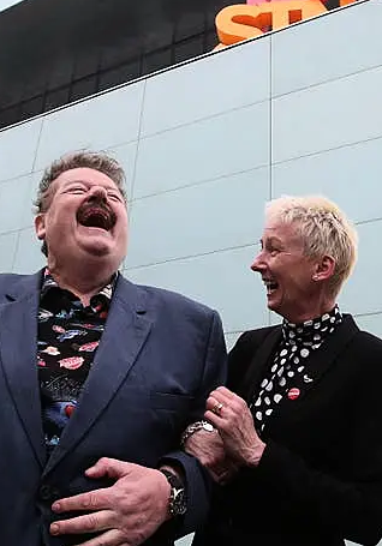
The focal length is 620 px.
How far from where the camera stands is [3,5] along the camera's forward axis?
47.2ft

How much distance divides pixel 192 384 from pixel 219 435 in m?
0.19

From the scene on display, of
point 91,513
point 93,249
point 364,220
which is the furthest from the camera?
point 364,220

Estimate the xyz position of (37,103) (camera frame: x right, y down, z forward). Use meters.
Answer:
(-4.08, -4.52, 15.90)

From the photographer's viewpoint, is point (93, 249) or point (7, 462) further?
point (93, 249)

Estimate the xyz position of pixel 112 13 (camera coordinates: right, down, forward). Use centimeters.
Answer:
(-190, -629, 1443)

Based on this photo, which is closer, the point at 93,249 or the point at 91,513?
the point at 91,513

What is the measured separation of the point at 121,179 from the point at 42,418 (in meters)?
0.91

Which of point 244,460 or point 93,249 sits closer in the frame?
point 244,460

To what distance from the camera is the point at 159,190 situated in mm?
9665

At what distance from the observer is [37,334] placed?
1623 mm

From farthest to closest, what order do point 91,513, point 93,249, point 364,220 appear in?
1. point 364,220
2. point 93,249
3. point 91,513

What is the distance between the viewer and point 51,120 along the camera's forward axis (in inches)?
454

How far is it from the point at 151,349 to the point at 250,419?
301mm

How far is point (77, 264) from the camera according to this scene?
5.77ft

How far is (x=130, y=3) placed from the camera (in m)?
14.2

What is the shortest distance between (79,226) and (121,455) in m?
0.67

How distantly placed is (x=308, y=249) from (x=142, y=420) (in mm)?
699

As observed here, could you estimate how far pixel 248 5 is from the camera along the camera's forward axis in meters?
11.0

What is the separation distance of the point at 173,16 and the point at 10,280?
14.0 metres

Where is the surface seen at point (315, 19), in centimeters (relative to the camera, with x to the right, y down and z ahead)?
(191, -393, 953)

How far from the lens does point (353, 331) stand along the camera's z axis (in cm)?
179

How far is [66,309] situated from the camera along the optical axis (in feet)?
5.69
